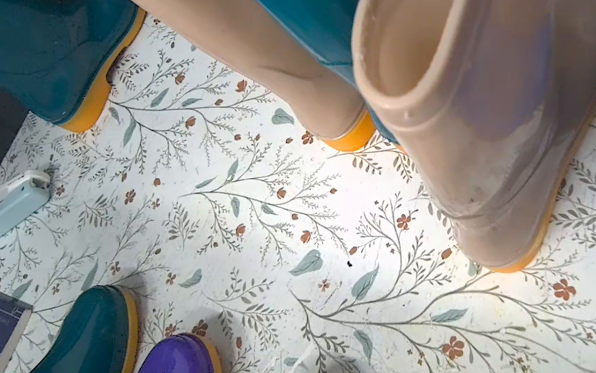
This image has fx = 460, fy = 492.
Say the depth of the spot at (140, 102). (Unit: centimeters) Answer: It's roughly 65.1cm from the lens.
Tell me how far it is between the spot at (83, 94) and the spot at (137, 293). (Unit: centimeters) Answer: Looks like 27.3cm.
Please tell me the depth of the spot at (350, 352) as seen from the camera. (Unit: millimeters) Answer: Roughly 372mm from the viewpoint.
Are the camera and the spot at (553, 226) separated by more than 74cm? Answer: No.
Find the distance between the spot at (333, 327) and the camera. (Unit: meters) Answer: It's roughly 0.389m from the lens.
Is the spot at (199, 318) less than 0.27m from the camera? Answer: No.
